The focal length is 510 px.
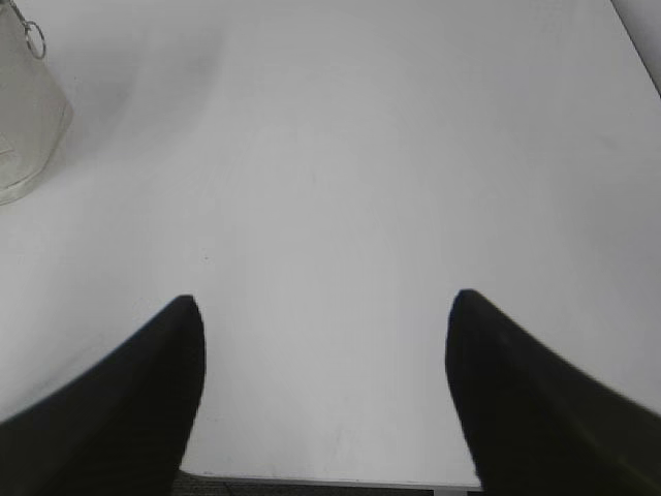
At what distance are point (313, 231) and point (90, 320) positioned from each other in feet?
0.555

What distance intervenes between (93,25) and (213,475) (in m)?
0.466

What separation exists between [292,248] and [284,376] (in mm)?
98

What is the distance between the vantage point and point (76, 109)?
0.469 m

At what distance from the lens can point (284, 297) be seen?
364mm

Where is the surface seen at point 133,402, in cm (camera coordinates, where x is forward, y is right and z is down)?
(8.2, -3.2, 2.8)

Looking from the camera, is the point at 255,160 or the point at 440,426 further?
the point at 255,160

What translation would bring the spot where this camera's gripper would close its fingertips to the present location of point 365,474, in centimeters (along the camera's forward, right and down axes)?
(18.0, 2.0, 11.9)

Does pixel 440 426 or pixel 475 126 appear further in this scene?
pixel 475 126

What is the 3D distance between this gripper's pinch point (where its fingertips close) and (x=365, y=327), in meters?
0.236

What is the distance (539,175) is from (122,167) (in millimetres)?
351

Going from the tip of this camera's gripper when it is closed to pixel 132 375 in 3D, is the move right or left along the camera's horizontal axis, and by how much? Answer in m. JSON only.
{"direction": "left", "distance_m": 0.032}

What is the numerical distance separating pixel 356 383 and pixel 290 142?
0.219 metres

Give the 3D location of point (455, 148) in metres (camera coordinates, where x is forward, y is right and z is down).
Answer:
(0.444, 0.108, -0.071)

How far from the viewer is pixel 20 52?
1.144ft

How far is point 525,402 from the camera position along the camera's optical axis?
8.1cm

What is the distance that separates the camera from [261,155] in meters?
0.438

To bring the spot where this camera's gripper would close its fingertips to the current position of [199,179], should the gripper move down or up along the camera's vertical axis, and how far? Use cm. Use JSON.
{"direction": "up", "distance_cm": 6.7}

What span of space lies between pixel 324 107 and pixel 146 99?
16.7 cm

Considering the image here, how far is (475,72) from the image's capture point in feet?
1.639

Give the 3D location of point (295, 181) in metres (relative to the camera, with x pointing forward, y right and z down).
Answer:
(0.422, -0.031, -0.040)

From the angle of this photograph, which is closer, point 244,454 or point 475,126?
point 244,454

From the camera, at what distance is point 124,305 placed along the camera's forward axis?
35.9 centimetres

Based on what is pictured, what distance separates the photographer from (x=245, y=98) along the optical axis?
47.7 centimetres

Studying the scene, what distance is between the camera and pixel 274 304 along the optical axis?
1.183 ft
